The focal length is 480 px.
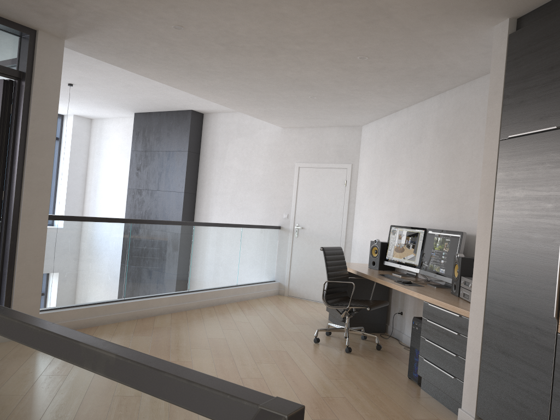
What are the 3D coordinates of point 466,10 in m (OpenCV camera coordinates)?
(1.19, -1.28, 3.10)

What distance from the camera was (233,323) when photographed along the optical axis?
555 centimetres

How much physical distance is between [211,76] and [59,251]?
2.35 m

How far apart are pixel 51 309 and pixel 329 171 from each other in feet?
14.3

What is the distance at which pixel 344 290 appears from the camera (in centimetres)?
534

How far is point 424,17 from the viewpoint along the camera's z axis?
3257 millimetres

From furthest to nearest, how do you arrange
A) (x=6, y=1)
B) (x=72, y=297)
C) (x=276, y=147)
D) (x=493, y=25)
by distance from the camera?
(x=276, y=147) > (x=72, y=297) > (x=6, y=1) > (x=493, y=25)

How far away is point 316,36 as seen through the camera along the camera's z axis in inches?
149

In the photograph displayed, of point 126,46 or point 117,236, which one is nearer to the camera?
point 126,46

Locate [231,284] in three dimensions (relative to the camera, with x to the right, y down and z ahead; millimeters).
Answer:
(-696, 1061, 6892)

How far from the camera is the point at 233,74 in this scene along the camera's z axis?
16.5 ft

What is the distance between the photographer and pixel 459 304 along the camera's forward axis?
3.59m

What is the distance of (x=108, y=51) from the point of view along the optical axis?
15.2 ft

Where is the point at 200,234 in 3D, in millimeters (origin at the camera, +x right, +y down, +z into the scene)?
(-1024, 315, 6284)

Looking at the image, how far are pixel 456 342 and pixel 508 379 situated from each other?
0.56m

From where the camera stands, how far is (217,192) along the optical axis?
8603 millimetres

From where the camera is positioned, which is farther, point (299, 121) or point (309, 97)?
point (299, 121)

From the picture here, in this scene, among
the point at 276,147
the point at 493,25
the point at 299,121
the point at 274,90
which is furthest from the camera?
the point at 276,147

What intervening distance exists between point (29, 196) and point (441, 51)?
3.68m

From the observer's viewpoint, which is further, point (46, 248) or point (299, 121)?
point (299, 121)

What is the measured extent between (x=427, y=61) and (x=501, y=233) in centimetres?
178

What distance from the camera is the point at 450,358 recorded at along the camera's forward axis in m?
3.46

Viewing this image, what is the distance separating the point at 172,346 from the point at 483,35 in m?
3.63
